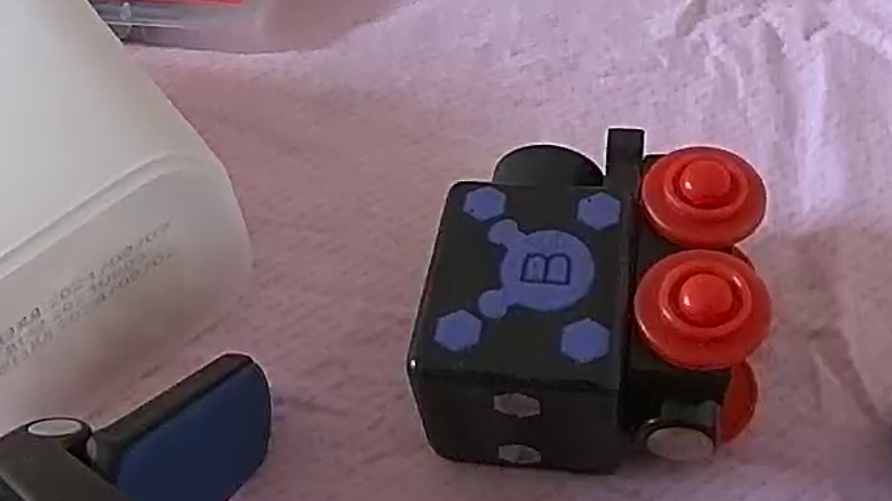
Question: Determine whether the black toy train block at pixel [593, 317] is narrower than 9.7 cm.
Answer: Yes

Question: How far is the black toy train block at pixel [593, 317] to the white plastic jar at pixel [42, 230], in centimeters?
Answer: About 8.1 cm

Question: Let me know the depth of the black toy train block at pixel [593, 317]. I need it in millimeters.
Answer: About 133 mm

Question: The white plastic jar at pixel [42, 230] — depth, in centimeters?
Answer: About 12.4 cm

